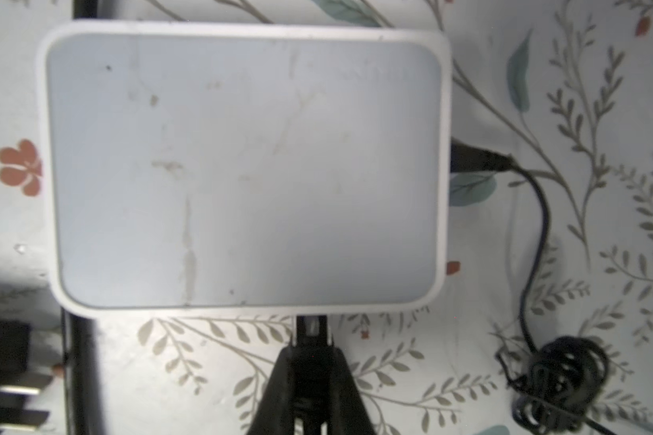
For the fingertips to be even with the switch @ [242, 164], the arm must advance 10 mm.
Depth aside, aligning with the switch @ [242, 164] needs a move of 18 mm left and 65 mm up.
